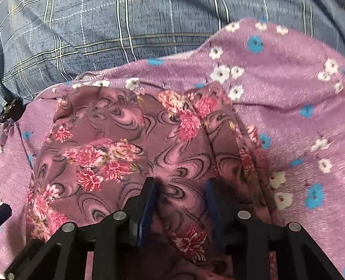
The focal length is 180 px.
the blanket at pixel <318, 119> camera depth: 153 mm
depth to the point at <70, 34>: 226 mm
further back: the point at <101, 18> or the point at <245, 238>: The point at <101, 18>
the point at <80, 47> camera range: 240 mm
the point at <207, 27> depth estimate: 212 mm
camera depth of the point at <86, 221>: 95 mm
